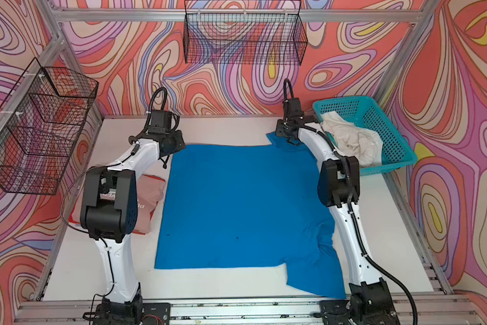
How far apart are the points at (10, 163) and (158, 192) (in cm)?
41.9
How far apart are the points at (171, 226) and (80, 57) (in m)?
0.70
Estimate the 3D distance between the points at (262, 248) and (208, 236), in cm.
17.2
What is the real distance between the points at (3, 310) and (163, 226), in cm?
43.9
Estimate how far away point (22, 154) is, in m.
0.75
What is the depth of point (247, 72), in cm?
112.6
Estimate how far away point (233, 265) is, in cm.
83.8
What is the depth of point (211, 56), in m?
1.07
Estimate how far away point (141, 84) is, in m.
1.16
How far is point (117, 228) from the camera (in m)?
0.53
